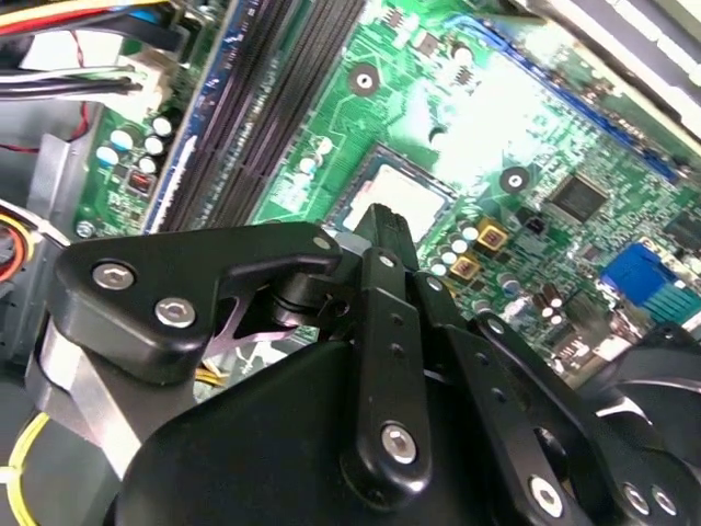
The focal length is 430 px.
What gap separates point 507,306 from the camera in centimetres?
21.8

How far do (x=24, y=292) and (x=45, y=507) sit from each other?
4.10 inches

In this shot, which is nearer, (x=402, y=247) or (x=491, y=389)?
(x=491, y=389)

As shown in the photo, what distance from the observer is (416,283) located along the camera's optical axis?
0.403 feet

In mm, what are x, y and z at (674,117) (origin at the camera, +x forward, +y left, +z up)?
(100, -76, 33)

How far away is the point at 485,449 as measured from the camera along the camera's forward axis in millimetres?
73

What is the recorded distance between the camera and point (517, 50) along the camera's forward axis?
0.473 ft

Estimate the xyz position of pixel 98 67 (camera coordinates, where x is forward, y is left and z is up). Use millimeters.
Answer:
(131, 77, 59)

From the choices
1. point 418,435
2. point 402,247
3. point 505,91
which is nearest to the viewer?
point 418,435

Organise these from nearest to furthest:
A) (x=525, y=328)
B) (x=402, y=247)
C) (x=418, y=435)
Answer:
(x=418, y=435) < (x=402, y=247) < (x=525, y=328)

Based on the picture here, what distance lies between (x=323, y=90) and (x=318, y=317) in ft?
0.31

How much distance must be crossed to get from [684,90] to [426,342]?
81mm

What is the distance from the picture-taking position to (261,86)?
16.1 centimetres

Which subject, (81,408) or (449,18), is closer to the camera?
(81,408)

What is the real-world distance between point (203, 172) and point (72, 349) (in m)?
0.12

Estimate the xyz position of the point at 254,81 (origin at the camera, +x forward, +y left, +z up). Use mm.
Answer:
(159, 35, 66)

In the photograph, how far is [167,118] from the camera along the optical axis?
0.16 meters

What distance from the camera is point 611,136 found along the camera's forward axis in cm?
17.2

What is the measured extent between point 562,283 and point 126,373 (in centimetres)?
19.9

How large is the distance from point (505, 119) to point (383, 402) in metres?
0.14

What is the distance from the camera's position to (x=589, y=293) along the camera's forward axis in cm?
21.2

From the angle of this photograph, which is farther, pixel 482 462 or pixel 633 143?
pixel 633 143

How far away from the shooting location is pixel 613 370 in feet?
0.55
